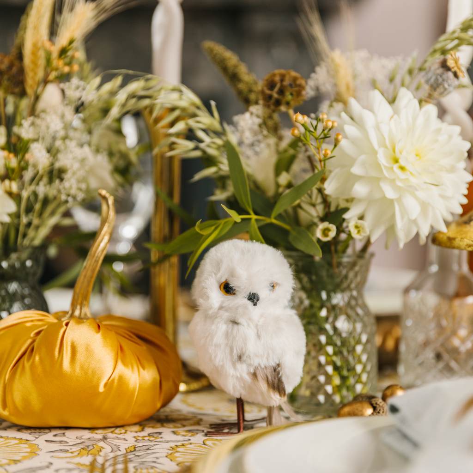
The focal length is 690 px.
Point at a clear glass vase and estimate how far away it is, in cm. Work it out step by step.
Pixel: (334, 331)
Opposite edges: (330, 260), (336, 411)
Apparent size = sqrt((336 - 330)**2 + (411 - 260)**2) = 151 px
Physical size ~ 12.8 cm
Depth = focal length * physical size / apparent size = 690 * 12.8 / 151 = 58.5 cm
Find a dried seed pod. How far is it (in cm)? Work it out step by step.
Pixel: (444, 75)
Opposite edges: (430, 93), (457, 57)
Apparent size = sqrt((457 - 430)**2 + (93 - 57)**2) = 45 px
Physical size ~ 3.7 cm
Depth = focal length * physical size / apparent size = 690 * 3.7 / 45 = 56.7 cm
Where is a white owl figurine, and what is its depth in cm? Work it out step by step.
Pixel: (248, 325)
Opposite edges: (233, 239), (268, 424)
Apparent size = sqrt((268 - 233)**2 + (424 - 239)**2) = 188 px
Physical size ~ 13.7 cm
Depth = focal length * physical size / apparent size = 690 * 13.7 / 188 = 50.3 cm
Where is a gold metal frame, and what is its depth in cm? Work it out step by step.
Pixel: (160, 236)
Opposite edges: (149, 109), (181, 391)
Apparent size = sqrt((181 - 149)**2 + (391 - 109)**2) = 284 px
Physical size ~ 27.6 cm
Depth = focal length * physical size / apparent size = 690 * 27.6 / 284 = 67.1 cm
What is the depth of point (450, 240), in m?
0.58
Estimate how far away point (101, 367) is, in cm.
51.3
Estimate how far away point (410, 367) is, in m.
0.65
